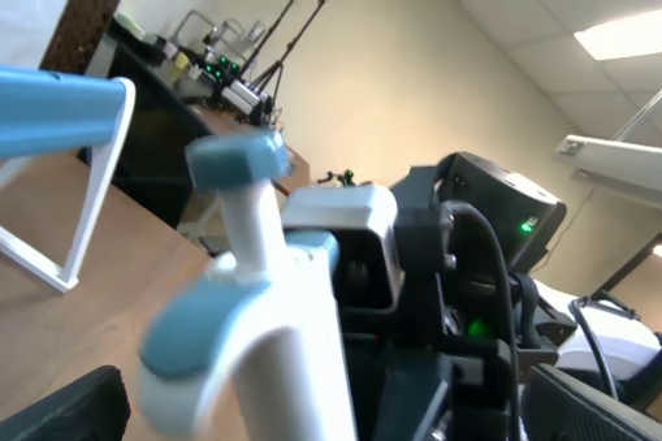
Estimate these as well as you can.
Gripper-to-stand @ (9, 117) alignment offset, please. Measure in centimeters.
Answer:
left by 24.0, up by 1.4
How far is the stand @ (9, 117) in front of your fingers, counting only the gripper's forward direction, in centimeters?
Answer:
23.0
